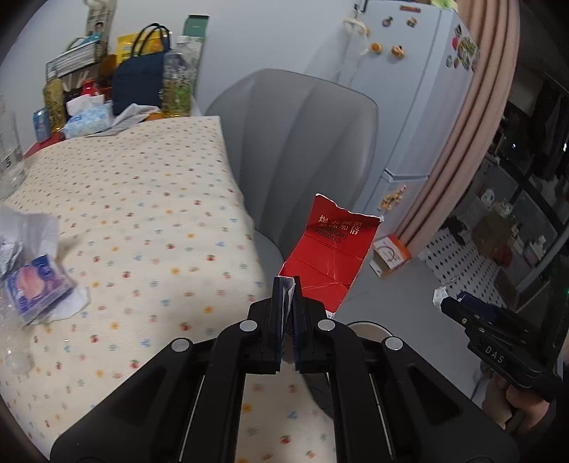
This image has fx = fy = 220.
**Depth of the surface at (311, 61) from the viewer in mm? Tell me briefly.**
About 852 millimeters from the camera.

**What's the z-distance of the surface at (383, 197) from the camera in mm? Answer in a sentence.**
It's about 942 millimeters away.

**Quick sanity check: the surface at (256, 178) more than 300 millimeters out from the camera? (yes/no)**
yes

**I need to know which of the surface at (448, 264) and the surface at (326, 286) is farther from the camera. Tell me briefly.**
Farther: the surface at (448, 264)

